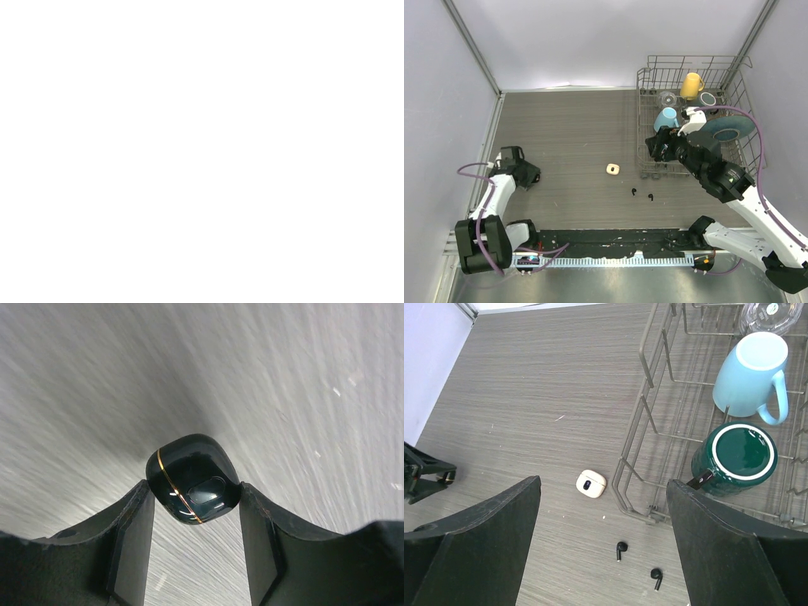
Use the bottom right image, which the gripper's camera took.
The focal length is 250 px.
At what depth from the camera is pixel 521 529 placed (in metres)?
0.12

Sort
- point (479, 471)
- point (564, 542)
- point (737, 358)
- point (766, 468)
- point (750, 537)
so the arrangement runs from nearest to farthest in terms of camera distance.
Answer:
point (750, 537), point (766, 468), point (737, 358), point (564, 542), point (479, 471)

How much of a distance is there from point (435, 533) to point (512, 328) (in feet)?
2.54

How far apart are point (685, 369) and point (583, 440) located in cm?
24.9

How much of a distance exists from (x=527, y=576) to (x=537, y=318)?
0.65m

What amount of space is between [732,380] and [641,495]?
0.23 metres

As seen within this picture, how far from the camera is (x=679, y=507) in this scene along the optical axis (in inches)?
4.87

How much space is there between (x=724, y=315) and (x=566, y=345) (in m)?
0.36

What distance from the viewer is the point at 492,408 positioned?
0.62 meters

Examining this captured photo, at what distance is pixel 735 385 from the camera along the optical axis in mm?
334

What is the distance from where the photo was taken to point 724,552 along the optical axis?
0.08 meters

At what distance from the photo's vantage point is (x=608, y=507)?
0.45 meters

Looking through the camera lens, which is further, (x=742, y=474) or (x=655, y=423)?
(x=655, y=423)

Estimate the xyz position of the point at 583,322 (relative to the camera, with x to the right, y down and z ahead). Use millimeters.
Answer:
(-59, -334, 621)

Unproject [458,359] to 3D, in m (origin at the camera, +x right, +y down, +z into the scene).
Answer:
(-0.446, -0.284, 0.735)

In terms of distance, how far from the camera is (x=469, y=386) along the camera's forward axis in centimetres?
67.9

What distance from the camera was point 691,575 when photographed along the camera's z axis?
108 millimetres

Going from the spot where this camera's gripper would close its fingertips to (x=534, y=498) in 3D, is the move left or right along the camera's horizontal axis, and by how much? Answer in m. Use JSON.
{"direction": "left", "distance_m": 0.038}

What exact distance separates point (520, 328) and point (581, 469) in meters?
0.47

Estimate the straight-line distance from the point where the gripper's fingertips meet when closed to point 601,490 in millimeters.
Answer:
300

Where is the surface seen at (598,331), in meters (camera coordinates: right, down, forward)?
(-0.020, -0.296, 0.595)

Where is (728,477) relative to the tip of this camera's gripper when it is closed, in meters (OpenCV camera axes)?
(0.144, 0.009, 0.137)

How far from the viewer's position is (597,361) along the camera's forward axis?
566 mm

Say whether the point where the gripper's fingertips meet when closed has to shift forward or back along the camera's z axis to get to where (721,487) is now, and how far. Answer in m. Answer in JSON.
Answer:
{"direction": "forward", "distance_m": 0.159}

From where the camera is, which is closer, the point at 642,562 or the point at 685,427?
the point at 642,562

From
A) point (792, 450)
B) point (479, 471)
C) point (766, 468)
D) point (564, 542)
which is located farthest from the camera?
point (479, 471)

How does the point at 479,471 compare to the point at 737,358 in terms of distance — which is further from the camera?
the point at 479,471
